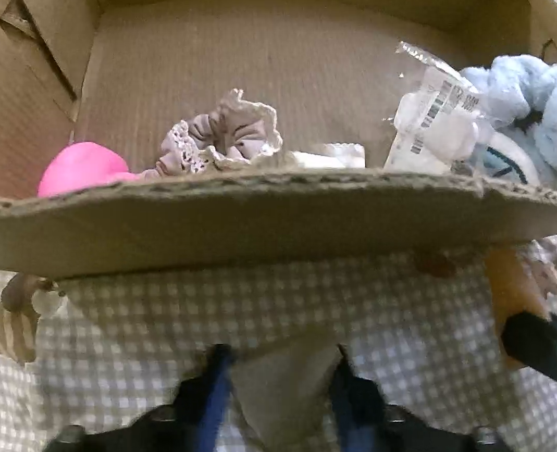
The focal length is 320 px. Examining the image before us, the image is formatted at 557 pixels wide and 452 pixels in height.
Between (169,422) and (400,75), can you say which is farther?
(400,75)

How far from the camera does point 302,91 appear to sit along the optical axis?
0.160 metres

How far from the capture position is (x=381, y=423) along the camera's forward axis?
70mm

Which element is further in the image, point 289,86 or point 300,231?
point 289,86

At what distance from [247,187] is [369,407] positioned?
2.89 inches

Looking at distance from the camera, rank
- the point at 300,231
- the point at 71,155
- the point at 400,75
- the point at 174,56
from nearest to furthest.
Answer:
the point at 300,231
the point at 71,155
the point at 174,56
the point at 400,75

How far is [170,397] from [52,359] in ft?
0.172

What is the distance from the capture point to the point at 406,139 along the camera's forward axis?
0.139 m

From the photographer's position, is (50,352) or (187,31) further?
(187,31)

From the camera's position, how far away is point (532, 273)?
0.486ft

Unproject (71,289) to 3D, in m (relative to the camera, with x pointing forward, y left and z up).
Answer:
(0.113, 0.087, -0.024)

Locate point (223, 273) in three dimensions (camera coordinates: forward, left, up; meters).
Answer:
(0.125, 0.022, -0.019)

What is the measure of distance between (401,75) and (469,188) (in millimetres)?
168

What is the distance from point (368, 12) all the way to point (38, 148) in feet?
0.731

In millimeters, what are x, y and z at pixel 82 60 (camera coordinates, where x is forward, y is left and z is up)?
(139, 108, 98)

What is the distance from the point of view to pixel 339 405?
8.8cm

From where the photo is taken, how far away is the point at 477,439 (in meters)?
0.057

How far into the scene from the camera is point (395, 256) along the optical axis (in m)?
0.142

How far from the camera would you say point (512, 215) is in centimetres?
6.5

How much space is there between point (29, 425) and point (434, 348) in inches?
7.27

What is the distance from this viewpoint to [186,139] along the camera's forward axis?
123 millimetres

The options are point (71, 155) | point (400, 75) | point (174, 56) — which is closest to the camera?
point (71, 155)

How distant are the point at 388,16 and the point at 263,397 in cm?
25.5
